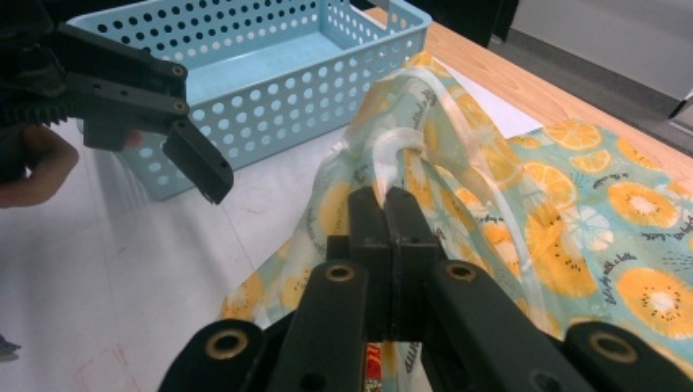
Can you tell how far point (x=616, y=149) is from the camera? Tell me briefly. Its depth is about 302 millimeters.
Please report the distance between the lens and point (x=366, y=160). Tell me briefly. Roughly 127 millimeters.
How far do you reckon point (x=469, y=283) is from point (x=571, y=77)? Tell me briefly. Roughly 1816 millimeters in a straight line.
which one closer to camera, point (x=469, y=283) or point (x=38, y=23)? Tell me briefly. point (x=469, y=283)
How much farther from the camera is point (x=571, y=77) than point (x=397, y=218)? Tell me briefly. It's 1434 millimeters deeper.
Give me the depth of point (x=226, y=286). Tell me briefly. Its depth is about 247 millimeters.
